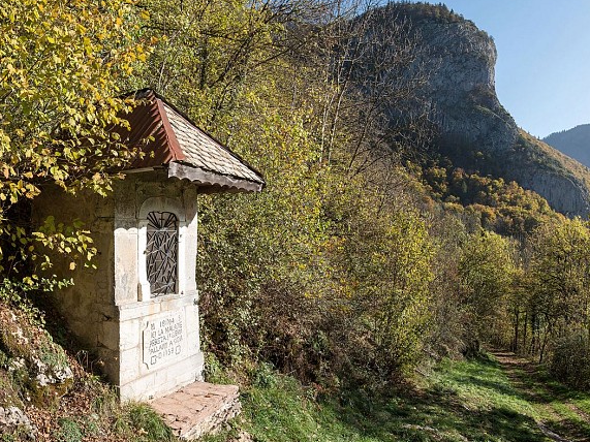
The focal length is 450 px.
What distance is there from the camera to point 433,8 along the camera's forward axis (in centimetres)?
7391

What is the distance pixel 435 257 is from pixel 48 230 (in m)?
18.3

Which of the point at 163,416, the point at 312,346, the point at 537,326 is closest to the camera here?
the point at 163,416

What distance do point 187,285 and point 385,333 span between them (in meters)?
7.86

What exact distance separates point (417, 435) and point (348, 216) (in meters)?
6.94

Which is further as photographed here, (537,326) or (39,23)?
(537,326)

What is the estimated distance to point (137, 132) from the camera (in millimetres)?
5916

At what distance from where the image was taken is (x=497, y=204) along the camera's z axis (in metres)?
67.2

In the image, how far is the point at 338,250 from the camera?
1253cm

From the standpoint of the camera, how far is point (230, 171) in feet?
21.6

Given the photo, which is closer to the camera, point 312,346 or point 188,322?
point 188,322

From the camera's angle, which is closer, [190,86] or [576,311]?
[190,86]

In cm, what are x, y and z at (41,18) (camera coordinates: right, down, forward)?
(-230, -185, 416)

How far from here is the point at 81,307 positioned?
19.5 feet

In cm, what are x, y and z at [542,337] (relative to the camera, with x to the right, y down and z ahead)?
(1791, 839, 3173)

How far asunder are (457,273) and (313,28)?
20.8 meters

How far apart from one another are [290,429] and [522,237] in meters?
57.7

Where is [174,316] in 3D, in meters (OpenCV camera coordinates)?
(-1.75, 1.39, 6.67)

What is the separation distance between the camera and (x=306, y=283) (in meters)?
10.2

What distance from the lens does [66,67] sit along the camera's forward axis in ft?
13.9

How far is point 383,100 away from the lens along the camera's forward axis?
17.8 meters

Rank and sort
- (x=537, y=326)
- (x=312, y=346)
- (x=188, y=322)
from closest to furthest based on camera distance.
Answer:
(x=188, y=322) → (x=312, y=346) → (x=537, y=326)

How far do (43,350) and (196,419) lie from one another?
2.01m
